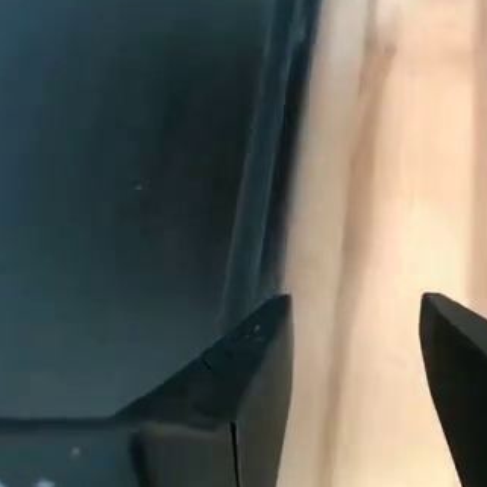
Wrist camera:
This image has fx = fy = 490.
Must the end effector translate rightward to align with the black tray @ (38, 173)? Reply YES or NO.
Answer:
NO
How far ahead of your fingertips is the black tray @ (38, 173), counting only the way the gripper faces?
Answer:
8.7 cm ahead.
